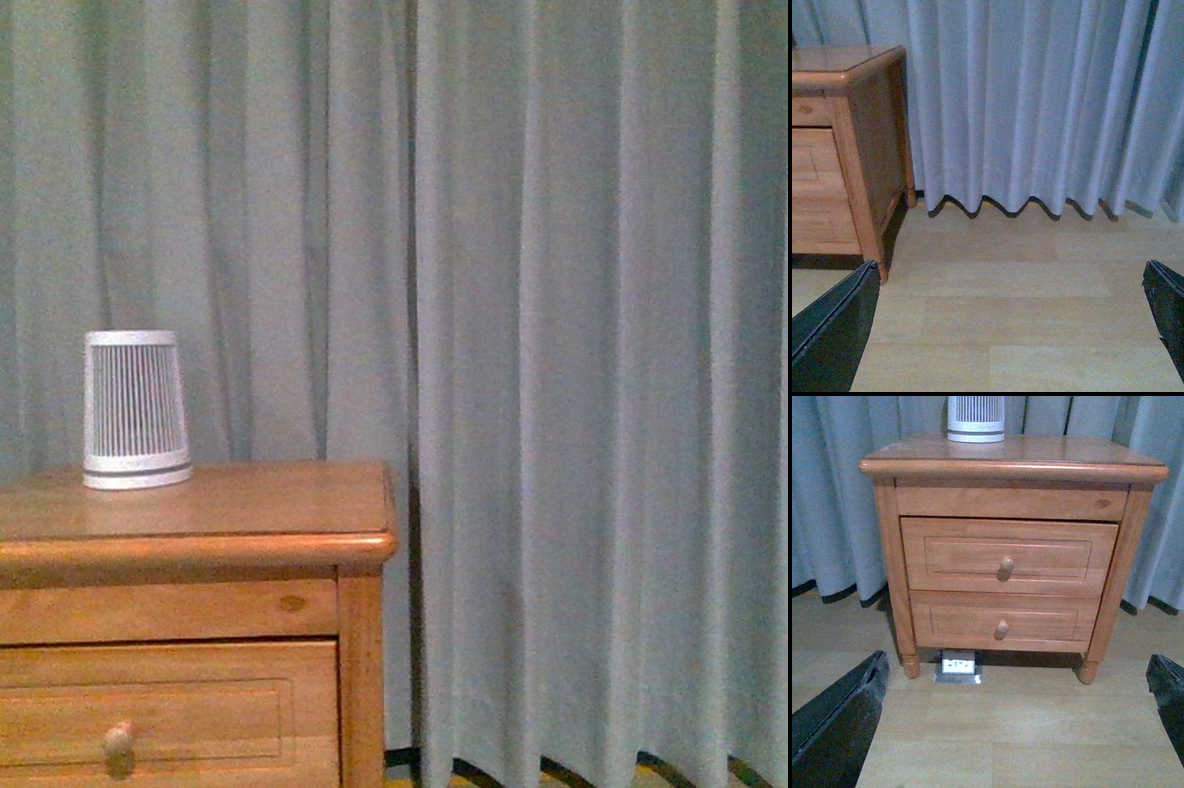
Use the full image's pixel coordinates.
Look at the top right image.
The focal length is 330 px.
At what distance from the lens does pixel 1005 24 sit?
0.762 m

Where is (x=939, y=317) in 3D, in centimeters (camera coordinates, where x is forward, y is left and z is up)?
(72.3, 10.9, -27.2)

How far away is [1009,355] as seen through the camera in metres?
0.644

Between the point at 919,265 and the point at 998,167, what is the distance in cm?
35.6

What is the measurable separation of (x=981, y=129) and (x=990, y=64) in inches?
6.41

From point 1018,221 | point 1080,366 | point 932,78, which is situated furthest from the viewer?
point 1018,221

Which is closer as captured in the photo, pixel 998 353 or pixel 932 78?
pixel 998 353

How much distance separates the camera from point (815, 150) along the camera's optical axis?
60.3cm

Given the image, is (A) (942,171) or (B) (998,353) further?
(A) (942,171)

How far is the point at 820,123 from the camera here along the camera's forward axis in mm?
576

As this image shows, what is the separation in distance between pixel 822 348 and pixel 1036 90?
2.722 ft

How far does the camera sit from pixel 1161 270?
93mm

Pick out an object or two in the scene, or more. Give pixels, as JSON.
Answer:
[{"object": "honey-brown nightstand", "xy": [812, 68]}]

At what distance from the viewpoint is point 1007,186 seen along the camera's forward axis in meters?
0.977

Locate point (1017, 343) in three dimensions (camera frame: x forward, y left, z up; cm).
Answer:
(66.8, -6.2, -30.6)

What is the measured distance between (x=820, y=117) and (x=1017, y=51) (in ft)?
1.549

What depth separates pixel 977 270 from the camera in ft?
2.778

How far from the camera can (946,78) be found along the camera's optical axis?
81.8 centimetres
